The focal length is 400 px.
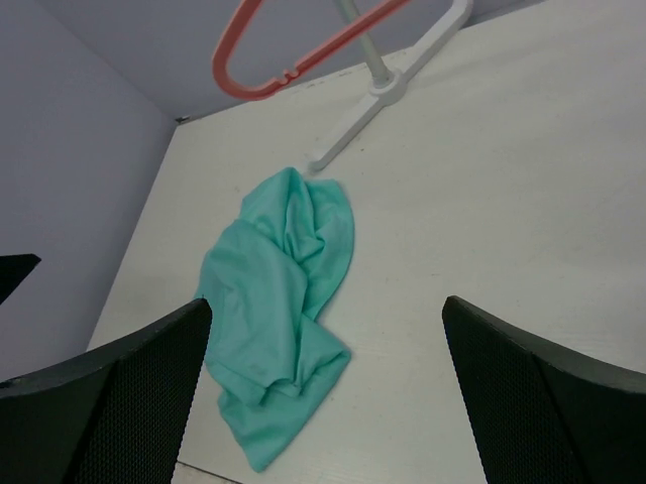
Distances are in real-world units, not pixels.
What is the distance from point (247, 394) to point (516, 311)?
1.091ft

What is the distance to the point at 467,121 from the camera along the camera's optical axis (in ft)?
1.82

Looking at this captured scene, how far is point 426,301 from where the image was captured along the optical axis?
472 mm

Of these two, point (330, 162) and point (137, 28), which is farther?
point (137, 28)

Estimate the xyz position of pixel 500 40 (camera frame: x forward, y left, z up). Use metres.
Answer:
(0.589, -0.254, 0.312)

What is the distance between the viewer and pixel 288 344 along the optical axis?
498 mm

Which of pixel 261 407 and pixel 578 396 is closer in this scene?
pixel 578 396

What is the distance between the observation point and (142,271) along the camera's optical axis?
2.663 ft

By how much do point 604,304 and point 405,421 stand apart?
231 millimetres

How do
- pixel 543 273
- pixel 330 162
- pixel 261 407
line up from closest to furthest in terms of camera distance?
1. pixel 543 273
2. pixel 261 407
3. pixel 330 162

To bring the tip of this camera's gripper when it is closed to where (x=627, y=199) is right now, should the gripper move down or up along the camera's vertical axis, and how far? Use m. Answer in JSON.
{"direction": "up", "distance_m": 0.069}

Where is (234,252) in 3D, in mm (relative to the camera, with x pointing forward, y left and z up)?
(585, 142, -6)

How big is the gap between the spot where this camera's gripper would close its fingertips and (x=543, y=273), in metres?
0.35

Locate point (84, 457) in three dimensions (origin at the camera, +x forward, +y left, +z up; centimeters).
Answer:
(7.4, 4.6, -3.9)

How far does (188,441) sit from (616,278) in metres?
0.57

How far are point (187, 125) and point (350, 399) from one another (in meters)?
0.81

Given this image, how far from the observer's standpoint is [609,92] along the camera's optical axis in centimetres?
46.7

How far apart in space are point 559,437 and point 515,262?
397 millimetres

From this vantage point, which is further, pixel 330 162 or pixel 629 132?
pixel 330 162

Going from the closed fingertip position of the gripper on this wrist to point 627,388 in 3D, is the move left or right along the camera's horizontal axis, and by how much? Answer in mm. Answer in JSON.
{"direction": "right", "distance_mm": 51}

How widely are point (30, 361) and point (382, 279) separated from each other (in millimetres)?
711

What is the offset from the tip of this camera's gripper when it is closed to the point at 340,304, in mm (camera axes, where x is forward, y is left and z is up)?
(383, -14, -57)

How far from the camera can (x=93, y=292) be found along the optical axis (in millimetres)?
862

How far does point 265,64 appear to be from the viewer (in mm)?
835

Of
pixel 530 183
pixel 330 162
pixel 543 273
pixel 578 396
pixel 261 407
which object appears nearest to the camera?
pixel 578 396

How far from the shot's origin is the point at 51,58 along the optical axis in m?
0.82

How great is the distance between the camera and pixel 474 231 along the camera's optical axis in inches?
18.86
